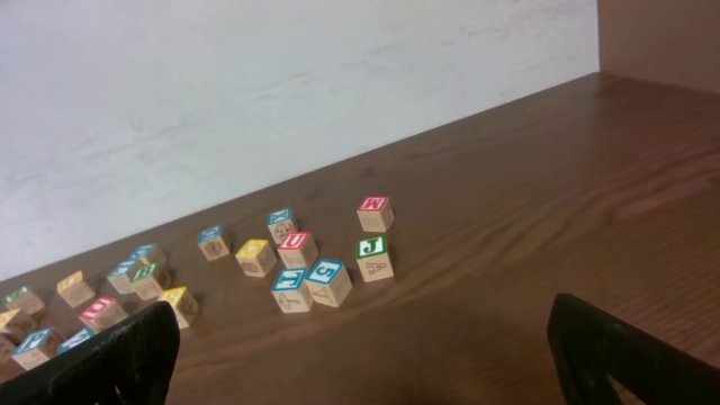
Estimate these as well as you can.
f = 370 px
Q1. Checking alignment with the cube at pixel 374,257: does the arm go left or right?
A1. Relative to my fingers, the cube at pixel 374,257 is on my right.

Q2. Forward gap along the gripper's axis between gripper tips and the block at pixel 329,281 in millimeters?
A2. Projected onto the approach axis, the distance from the fingertips to the block at pixel 329,281 comes to 197 mm.

Q3. The block at pixel 329,281, left or right of the fingertips, and how much in millimeters?
A3. The left/right displacement of the block at pixel 329,281 relative to the tool tip is 26 mm to the left.

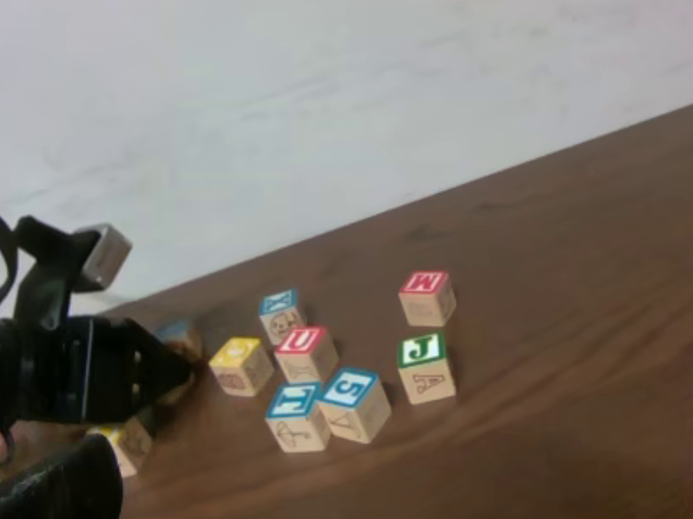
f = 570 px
Q4. Checking alignment with the cube at pixel 295,419: does the arm go left or right?
A4. Relative to my fingers, the cube at pixel 295,419 is on my left.

Q5. Forward gap along the gripper's axis between gripper tips and the green block in millimeters?
A5. Projected onto the approach axis, the distance from the fingertips to the green block comes to 231 mm.

Q6. The green block, left or right of the fingertips, and how much in millimeters?
A6. The left/right displacement of the green block relative to the tool tip is 13 mm to the right.

